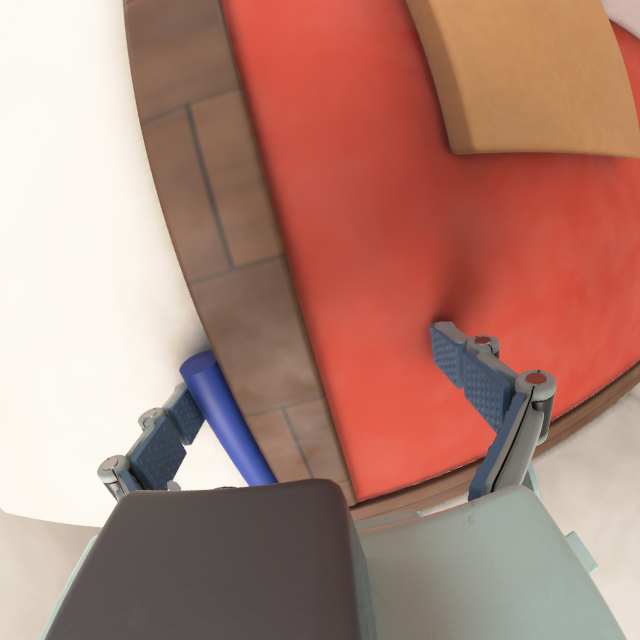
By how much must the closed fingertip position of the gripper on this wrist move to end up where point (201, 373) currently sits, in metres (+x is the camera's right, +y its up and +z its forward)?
(-0.056, 0.003, -0.024)

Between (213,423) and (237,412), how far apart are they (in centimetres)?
1.6

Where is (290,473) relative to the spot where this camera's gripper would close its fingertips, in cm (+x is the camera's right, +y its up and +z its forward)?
(-1.6, -7.3, 1.7)

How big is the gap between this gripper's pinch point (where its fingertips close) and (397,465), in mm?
109

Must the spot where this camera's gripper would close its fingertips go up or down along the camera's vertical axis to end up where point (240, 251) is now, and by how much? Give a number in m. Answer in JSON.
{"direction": "up", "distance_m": 0.060}

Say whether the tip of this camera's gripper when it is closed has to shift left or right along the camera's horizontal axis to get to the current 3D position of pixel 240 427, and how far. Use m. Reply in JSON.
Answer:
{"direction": "left", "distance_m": 0.042}

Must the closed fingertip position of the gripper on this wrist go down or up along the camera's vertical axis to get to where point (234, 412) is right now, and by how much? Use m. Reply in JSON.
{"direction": "down", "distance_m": 0.022}

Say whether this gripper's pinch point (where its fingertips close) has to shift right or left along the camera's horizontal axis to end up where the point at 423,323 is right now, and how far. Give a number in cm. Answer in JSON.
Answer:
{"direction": "right", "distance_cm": 6.2}

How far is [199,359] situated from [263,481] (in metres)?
0.096

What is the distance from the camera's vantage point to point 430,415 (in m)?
0.193

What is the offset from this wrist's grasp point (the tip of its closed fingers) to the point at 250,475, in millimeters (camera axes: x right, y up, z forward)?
(-42, -72, 10)

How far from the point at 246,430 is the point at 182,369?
0.173 ft

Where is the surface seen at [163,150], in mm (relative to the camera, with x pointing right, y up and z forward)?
(-69, 74, 107)

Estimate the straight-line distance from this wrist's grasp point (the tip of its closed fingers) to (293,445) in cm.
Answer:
4.9

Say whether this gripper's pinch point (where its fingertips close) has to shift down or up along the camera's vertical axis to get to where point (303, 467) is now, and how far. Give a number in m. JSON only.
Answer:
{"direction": "down", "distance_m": 0.067}

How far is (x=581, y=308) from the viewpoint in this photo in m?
0.180

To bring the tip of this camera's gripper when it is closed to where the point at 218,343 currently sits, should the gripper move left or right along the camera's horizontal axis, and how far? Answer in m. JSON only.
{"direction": "left", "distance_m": 0.046}

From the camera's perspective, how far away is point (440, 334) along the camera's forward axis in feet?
0.486

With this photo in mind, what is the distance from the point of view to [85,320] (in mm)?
149

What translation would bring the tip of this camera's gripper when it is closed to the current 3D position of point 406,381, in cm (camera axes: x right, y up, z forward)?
(5.6, -0.7, 0.9)
